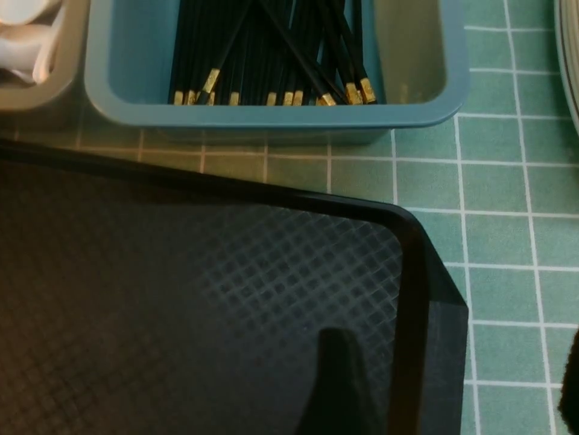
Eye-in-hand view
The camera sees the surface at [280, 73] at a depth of 43 centimetres.
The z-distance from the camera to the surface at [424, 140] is 43 centimetres.
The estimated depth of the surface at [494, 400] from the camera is 36 centimetres.
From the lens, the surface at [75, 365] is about 36 centimetres away.
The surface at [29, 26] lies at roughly 40 centimetres from the camera.
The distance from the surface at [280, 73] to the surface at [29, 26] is 19 centimetres.
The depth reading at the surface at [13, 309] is 37 centimetres.
